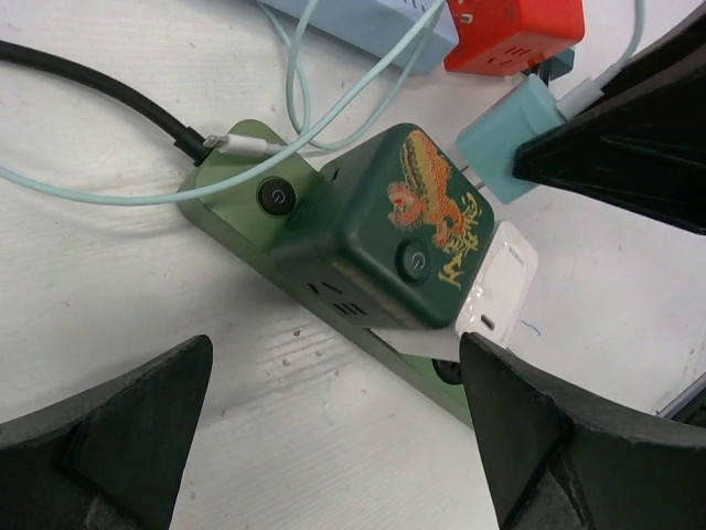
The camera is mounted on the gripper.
One statement says the red cube socket at (505, 35) is right of the image centre; another says it is left. Which should be rejected, the first or the second?
the second

Is the red cube socket at (505, 35) lost if only the left half of the frame is kept?
yes

If this photo were rotated a quarter turn clockwise, which part would the green power strip at (232, 215) end up in, top or bottom?
top

From the camera's point of view, which way should the gripper move to get away from the green power strip at (232, 215), right or left?
right

